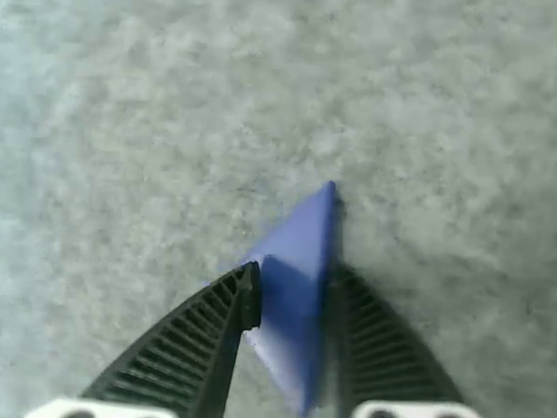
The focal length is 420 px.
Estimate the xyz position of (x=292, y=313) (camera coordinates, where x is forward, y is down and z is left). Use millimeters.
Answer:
(129, 32, -4)

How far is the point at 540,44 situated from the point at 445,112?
0.031 meters

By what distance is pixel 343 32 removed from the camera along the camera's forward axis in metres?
0.144

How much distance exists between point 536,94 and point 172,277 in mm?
135

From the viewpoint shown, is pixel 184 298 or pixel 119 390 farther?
pixel 184 298

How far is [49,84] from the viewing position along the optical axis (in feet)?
0.603

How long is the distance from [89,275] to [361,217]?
0.367ft

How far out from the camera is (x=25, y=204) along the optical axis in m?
0.186

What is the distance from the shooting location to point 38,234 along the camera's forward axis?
18.2 cm

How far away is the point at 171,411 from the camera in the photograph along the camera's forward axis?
0.076 metres

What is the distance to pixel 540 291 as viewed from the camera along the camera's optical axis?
121 mm

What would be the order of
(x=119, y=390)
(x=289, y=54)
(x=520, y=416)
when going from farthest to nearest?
(x=289, y=54)
(x=520, y=416)
(x=119, y=390)

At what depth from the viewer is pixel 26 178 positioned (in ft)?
0.612

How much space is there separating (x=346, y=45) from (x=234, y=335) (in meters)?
0.101

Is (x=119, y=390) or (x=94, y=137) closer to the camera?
(x=119, y=390)

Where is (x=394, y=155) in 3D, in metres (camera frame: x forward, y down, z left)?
(0.135, -0.017, -0.037)

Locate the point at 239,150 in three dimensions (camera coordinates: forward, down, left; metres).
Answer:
(0.156, -0.021, 0.014)

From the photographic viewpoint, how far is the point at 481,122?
12.6 cm

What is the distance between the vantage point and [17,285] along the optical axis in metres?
0.182

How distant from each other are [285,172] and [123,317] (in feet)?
0.279

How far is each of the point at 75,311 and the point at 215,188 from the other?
78 millimetres

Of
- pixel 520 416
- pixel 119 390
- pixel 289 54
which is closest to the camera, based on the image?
pixel 119 390
